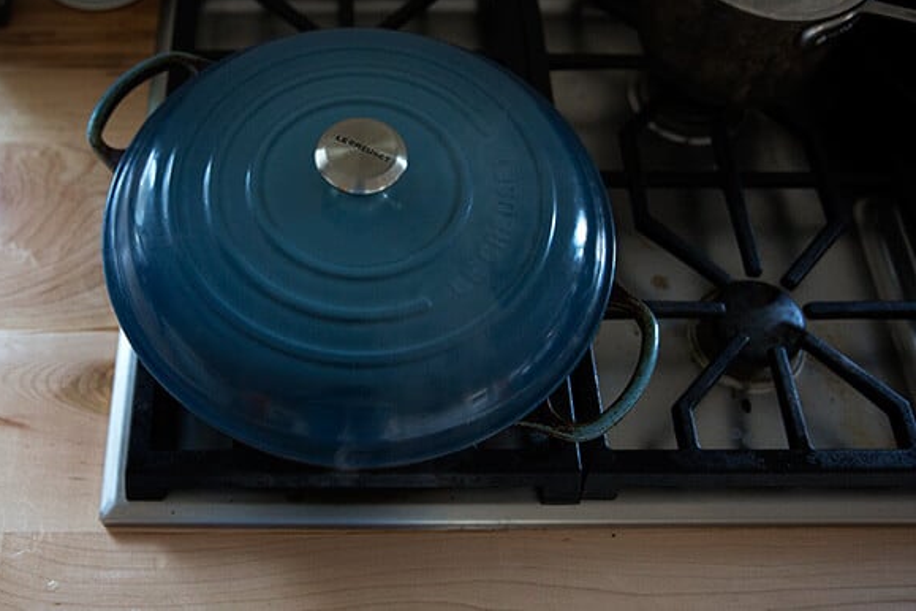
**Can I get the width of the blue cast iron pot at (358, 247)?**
31.8 cm.

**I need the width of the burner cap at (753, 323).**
7.2 cm.

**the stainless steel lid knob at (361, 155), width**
5.3 cm.

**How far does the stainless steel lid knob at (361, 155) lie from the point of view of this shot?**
81.7 cm.

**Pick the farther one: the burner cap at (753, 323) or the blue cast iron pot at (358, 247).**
The burner cap.

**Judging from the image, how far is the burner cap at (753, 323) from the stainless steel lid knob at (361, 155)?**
29.1 cm.

